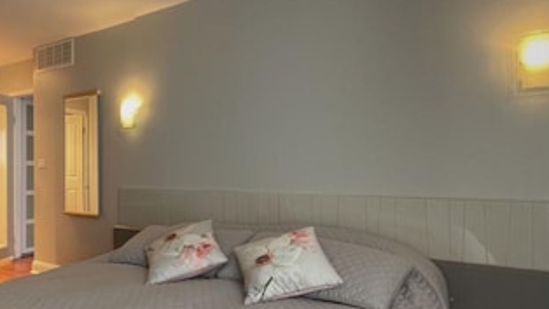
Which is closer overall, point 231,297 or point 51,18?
point 231,297

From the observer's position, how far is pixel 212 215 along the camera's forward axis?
3324 mm

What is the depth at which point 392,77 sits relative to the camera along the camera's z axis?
9.07 feet

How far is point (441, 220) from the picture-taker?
2556 mm

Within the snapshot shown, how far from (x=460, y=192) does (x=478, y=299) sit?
1.77 feet

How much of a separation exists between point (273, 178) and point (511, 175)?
1.33 metres

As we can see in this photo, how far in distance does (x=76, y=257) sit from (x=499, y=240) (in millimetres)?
3540

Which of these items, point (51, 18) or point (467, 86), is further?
point (51, 18)

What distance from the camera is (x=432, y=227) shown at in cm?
257

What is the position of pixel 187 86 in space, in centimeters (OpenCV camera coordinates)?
(-65, -49, 358)

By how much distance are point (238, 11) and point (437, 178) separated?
1.73m

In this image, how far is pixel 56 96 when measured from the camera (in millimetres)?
4532

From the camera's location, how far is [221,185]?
3.34 metres

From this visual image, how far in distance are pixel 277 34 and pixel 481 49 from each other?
1211 millimetres

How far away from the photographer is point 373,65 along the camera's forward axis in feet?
9.27

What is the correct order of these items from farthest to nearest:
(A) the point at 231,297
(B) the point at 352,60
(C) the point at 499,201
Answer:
(B) the point at 352,60 → (C) the point at 499,201 → (A) the point at 231,297

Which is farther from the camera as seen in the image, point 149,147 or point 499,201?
point 149,147

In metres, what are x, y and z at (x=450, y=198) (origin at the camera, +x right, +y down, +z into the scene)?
(0.89, 0.24, 2.56)

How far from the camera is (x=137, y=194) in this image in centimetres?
376

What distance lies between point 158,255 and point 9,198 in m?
4.01

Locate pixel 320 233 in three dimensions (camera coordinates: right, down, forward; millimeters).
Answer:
(240, 430, 2572)

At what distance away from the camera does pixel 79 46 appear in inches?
171

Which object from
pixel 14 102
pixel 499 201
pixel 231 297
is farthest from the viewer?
pixel 14 102
